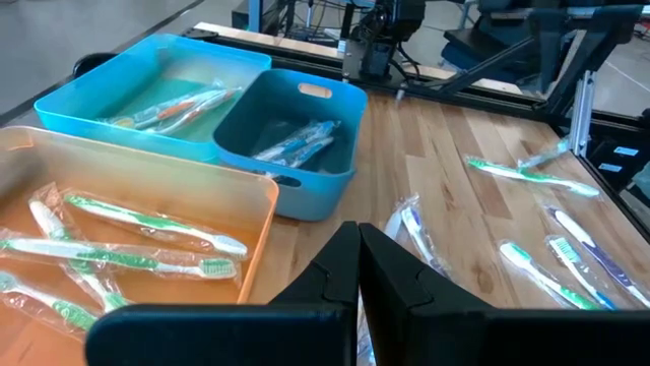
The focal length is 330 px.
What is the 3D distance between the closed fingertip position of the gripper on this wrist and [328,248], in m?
0.028

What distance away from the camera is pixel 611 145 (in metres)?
0.658

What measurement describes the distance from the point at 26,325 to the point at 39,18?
3.622 meters

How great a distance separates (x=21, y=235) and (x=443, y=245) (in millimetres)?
397

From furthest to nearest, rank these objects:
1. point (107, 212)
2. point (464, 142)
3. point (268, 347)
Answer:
1. point (464, 142)
2. point (107, 212)
3. point (268, 347)

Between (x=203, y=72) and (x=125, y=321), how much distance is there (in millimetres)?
563

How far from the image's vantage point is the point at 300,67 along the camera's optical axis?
624 mm

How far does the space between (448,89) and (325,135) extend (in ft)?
1.046

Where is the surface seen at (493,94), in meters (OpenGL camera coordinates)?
(0.342, 0.188, -0.672)

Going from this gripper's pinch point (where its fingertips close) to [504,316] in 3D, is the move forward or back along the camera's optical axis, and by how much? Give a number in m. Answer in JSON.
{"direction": "back", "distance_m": 0.075}

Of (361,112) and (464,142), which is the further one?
(464,142)

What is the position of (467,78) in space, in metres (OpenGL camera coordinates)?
(0.264, 0.200, -0.613)

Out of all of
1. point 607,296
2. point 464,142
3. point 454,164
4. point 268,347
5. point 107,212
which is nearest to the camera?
point 268,347

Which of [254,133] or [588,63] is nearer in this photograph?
[254,133]

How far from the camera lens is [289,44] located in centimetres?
74.3

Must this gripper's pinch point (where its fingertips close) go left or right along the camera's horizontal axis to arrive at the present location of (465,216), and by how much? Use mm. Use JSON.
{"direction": "right", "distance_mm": 161}

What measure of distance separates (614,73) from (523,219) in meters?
4.765

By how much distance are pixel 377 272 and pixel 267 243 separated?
26.0 centimetres

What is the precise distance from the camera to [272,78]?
0.444 meters

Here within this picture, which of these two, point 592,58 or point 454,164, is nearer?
point 454,164

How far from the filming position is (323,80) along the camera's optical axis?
0.446 meters

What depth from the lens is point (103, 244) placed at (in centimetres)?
27.9

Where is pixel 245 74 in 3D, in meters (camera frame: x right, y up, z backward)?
(-0.130, 0.176, -0.522)

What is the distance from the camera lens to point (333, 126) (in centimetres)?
46.1

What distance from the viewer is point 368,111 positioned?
22.37 inches

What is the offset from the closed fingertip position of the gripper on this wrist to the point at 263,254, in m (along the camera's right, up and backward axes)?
(-0.071, -0.047, -0.206)

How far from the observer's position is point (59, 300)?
0.241 m
